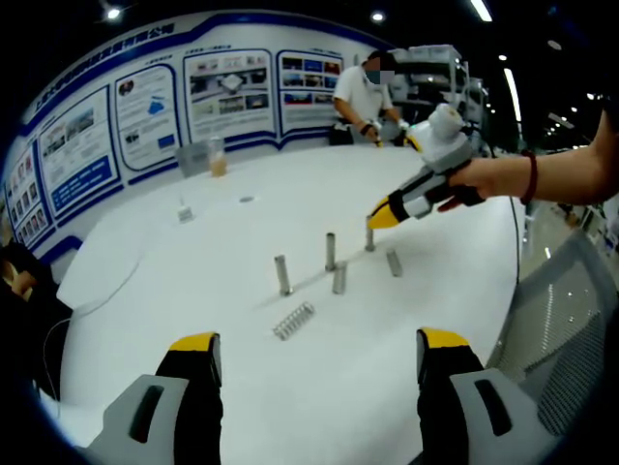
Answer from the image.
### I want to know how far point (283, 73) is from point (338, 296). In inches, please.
98.1 in

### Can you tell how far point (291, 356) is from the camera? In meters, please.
0.184 m

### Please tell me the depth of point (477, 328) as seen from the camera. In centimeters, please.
17.5 cm

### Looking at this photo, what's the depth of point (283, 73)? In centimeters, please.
176.4 cm

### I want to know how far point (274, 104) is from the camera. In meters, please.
1.927 m

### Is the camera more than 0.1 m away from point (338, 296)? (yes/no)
yes

